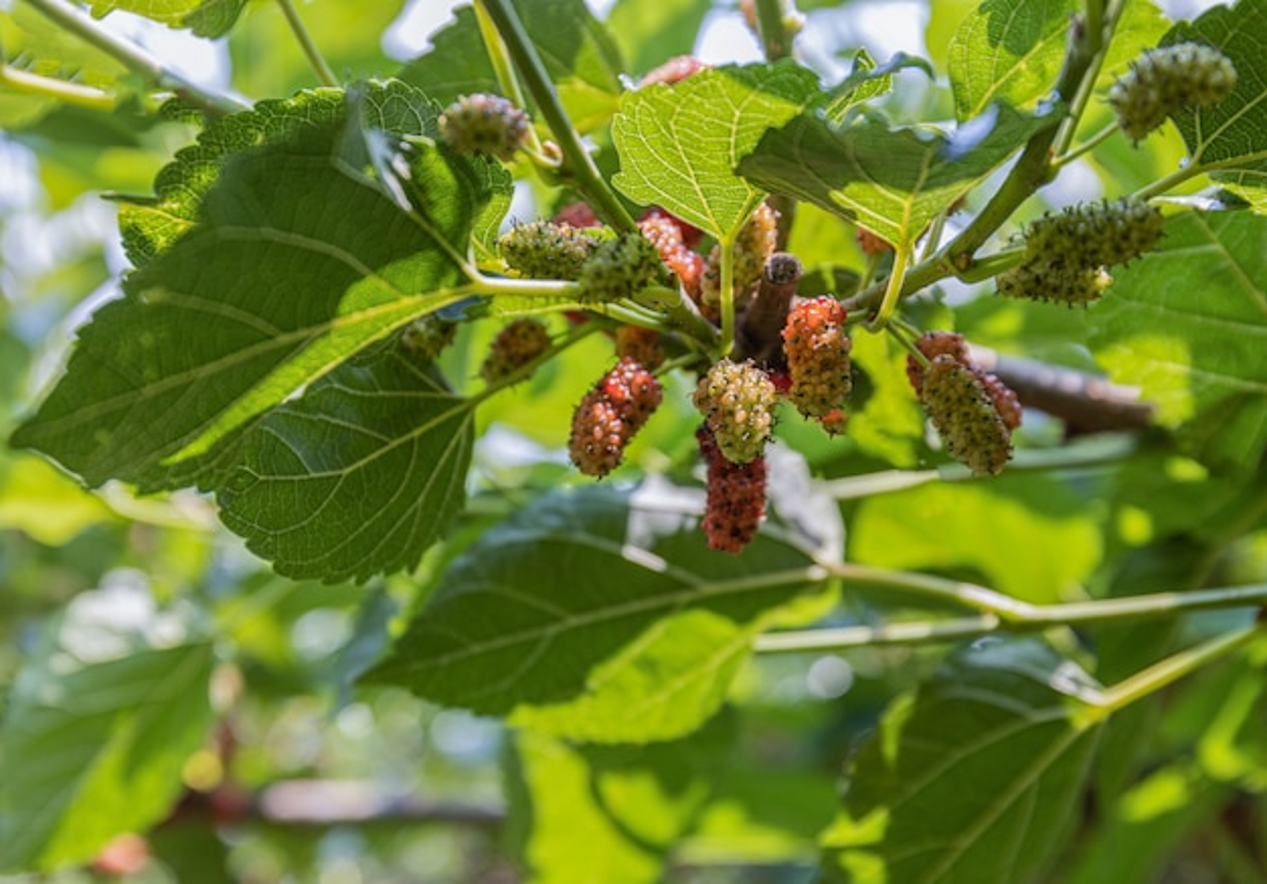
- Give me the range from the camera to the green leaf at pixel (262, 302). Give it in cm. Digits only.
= 28.0
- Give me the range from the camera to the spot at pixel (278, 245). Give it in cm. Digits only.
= 27.8
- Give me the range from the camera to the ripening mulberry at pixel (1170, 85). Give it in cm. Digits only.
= 26.9
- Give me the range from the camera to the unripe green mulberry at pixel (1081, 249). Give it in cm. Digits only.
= 27.9
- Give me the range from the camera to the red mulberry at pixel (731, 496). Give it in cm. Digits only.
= 31.1
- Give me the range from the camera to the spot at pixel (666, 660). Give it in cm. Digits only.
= 39.9
